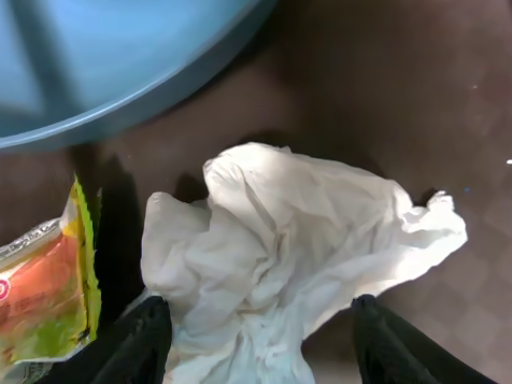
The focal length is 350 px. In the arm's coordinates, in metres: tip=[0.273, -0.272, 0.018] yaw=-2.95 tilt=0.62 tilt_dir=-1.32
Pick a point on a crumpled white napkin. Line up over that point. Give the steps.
Crumpled white napkin: at (286, 250)
Where the gripper would land: (254, 312)
Error right in the picture: about 0.009 m
Error up in the picture: about 0.017 m
Picture right, in the arm's axes = (cos(yaw), sin(yaw)) = (cos(-2.95), sin(-2.95)) = (-0.982, -0.190)
Picture up, in the arm's axes = (-sin(yaw), cos(yaw)) = (0.190, -0.982)
Move = error right * picture right + error up * picture up = 0.009 * (-0.982, -0.190) + 0.017 * (0.190, -0.982) = (-0.006, -0.018) m
New position = tip + move = (0.273, -0.272) + (-0.006, -0.018) = (0.267, -0.290) m
Distance to move = sqrt((-0.006)^2 + (-0.018)^2) = 0.019 m
Lined up before moving (within 0.02 m)? 0.019 < 0.02, so yes
